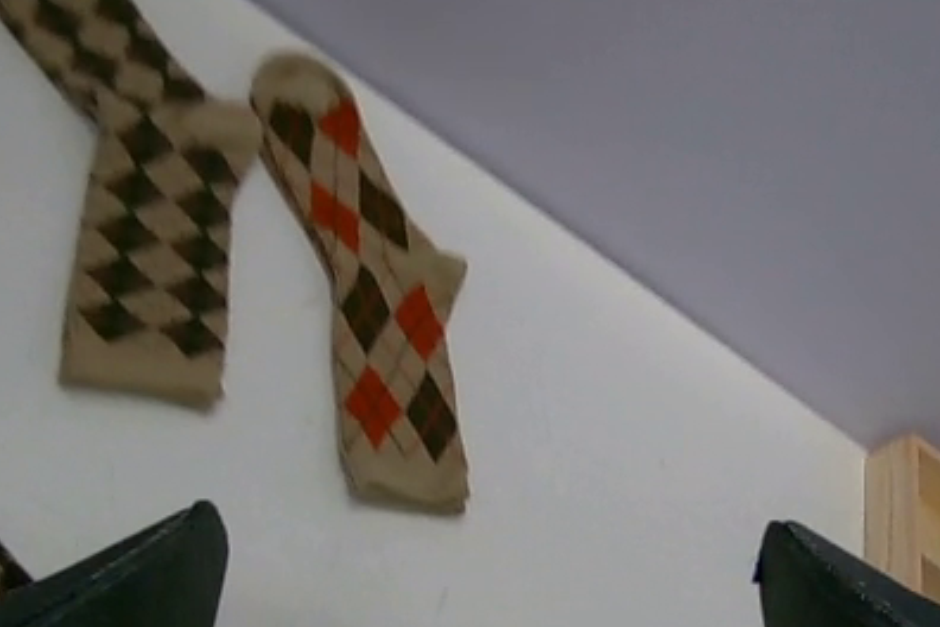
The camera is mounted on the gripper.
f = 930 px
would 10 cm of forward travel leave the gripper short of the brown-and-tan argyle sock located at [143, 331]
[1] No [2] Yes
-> [2] Yes
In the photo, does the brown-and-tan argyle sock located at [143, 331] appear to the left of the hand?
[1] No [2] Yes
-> [2] Yes
